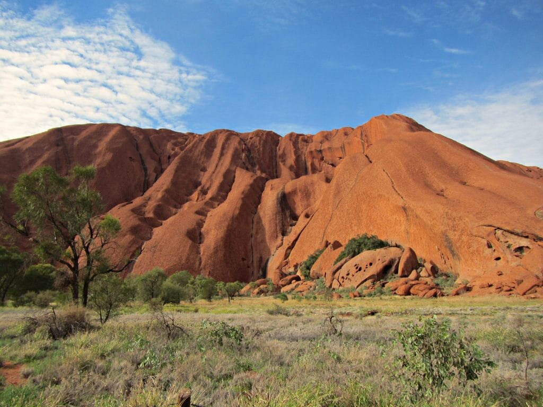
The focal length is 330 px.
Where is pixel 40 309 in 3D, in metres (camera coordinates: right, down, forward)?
(-13.04, 6.00, 18.70)

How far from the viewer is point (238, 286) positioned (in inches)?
1843

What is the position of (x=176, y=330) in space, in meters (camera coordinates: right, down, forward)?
(-2.71, 3.64, 9.45)

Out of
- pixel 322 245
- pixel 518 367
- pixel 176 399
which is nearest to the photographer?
pixel 176 399

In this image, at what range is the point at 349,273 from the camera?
38.4 m

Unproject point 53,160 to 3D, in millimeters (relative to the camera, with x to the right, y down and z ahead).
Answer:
(-46988, -9306, 71312)

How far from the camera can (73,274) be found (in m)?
15.0

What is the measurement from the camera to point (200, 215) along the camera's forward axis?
6600cm

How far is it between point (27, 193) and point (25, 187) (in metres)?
0.28

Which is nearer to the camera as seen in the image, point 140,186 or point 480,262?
point 480,262

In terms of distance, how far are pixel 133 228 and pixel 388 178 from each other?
44589mm

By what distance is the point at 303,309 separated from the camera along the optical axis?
2272 cm

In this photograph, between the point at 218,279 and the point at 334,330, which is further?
the point at 218,279

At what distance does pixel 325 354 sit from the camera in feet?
22.0

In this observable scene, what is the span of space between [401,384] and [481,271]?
97.5 feet

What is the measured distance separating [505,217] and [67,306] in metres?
34.3

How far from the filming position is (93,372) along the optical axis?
17.8ft

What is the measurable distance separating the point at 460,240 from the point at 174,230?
153 feet

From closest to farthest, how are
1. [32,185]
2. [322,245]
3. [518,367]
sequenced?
[518,367], [32,185], [322,245]

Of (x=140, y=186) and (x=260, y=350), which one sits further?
(x=140, y=186)

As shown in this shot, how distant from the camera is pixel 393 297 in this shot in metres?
28.4

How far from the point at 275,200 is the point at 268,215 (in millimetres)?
3913

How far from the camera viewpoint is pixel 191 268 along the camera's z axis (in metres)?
55.7
